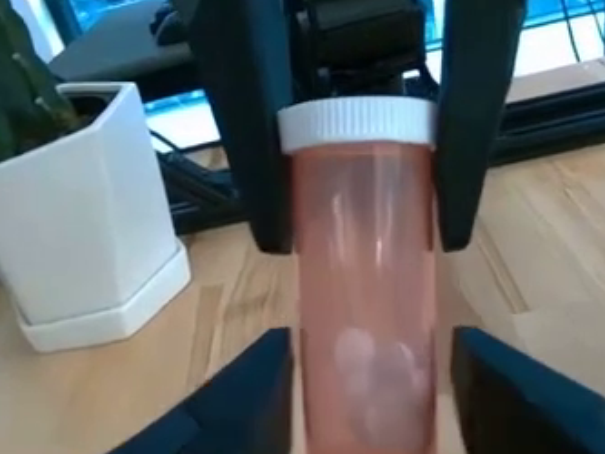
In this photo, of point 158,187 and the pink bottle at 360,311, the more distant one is point 158,187.
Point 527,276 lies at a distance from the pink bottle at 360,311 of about 28.2 centimetres.
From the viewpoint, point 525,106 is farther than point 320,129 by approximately 40.7 centimetres.
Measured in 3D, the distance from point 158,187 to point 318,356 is 32.8 centimetres.
